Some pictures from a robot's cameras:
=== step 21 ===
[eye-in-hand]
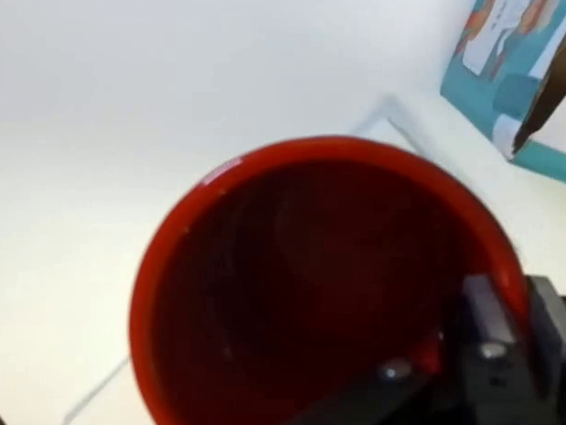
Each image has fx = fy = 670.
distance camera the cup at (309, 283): The distance between the lens and the cup at (309, 283) is 23.8 centimetres.
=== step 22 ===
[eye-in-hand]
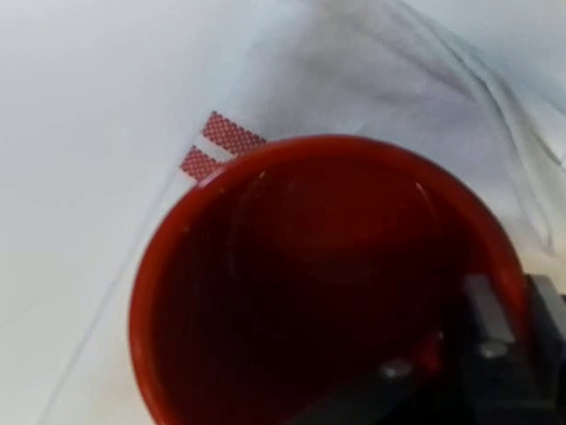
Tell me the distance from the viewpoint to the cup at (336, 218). The image puts the cup at (336, 218) at a depth of 21.3 centimetres.
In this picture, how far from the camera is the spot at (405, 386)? By my estimate, the spot at (405, 386) is 11.2 centimetres from the camera.
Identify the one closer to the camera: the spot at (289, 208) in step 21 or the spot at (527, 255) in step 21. In the depth comparison of the spot at (289, 208) in step 21 and the spot at (527, 255) in step 21, the closer one is the spot at (289, 208) in step 21.
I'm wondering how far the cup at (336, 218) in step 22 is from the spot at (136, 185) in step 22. The Euclidean distance from the spot at (136, 185) in step 22 to the cup at (336, 218) in step 22 measures 9.3 centimetres.
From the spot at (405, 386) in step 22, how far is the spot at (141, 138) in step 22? A string stretched from the spot at (405, 386) in step 22 to the spot at (141, 138) in step 22 would measure 18.0 centimetres.
